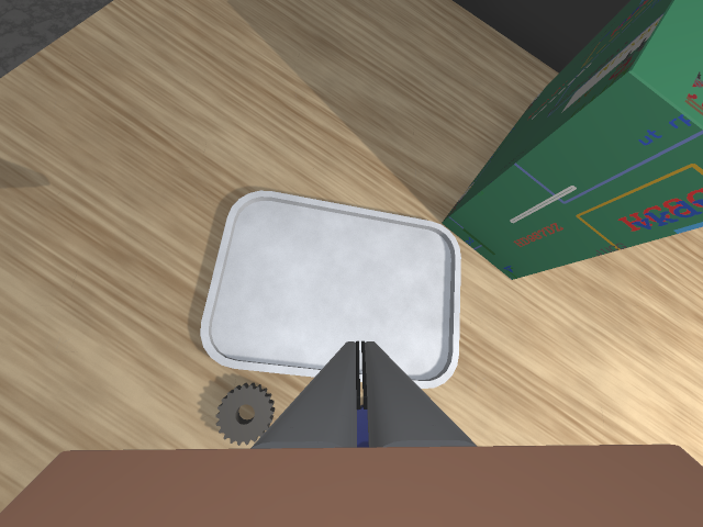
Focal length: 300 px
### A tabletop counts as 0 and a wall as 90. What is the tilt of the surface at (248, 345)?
Approximately 0°.

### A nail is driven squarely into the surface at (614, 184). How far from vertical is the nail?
Approximately 90°.

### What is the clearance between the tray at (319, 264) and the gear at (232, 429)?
Approximately 1 cm.

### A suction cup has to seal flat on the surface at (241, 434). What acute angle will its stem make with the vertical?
Approximately 0°.

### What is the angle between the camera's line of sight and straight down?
Approximately 17°.

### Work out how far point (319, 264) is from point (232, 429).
Approximately 16 cm.

